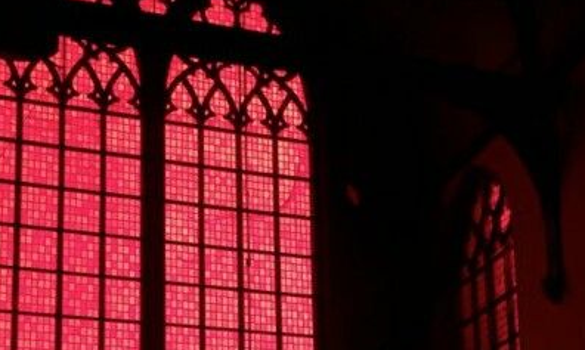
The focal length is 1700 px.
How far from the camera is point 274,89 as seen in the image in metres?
13.8

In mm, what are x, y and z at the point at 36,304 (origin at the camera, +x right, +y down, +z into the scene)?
(-1840, 934, 12344)

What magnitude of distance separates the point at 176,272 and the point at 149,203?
56 centimetres

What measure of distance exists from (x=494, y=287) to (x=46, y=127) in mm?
3573

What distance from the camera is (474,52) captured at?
12769mm

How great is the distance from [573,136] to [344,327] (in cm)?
260

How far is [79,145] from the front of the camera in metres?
13.0

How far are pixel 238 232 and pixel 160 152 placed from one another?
2.82ft

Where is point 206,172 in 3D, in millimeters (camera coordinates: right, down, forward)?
(-668, -23, 13234)

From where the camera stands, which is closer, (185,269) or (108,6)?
(108,6)

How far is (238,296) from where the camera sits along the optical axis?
12964 mm

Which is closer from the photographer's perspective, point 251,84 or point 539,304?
point 539,304

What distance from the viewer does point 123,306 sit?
494 inches

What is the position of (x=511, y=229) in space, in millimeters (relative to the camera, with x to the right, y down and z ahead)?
(1592, 397, 12313)

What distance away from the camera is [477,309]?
1295 cm

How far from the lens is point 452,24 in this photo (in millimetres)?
13026

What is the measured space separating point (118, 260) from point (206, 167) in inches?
42.0

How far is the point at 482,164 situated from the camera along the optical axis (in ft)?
42.1

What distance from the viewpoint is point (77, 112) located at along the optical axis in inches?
513

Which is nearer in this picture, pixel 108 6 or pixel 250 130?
pixel 108 6

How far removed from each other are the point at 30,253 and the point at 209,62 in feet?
7.25
